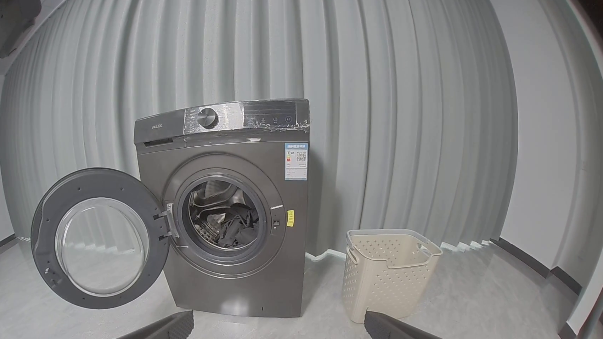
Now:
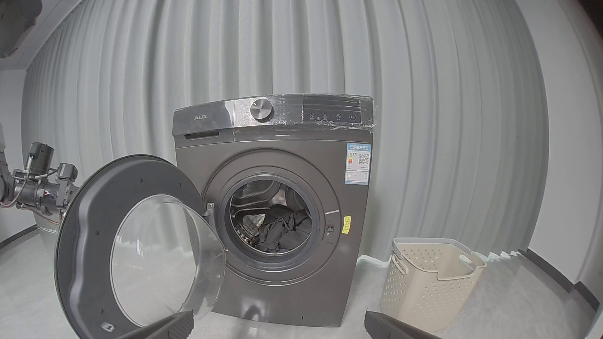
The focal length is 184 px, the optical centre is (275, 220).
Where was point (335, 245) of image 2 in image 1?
[282, 237]
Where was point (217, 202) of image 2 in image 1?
[174, 203]
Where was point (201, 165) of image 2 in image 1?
[159, 170]
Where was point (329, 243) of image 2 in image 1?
[277, 236]
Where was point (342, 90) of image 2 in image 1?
[298, 92]
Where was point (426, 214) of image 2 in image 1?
[388, 207]
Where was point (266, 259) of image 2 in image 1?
[224, 254]
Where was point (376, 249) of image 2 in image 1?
[340, 243]
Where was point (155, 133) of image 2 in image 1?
[125, 139]
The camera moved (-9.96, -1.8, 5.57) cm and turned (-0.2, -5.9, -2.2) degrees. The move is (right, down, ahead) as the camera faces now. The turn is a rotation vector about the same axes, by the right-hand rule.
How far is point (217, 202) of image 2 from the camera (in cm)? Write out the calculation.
Same point in image 1: (174, 203)
Lens distortion: too large to triangulate
Depth by eye ≈ 57.2 cm
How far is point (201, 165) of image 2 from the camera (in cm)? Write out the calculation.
Same point in image 1: (159, 170)
Lens distortion: too large to triangulate
Depth by eye ≈ 52.8 cm
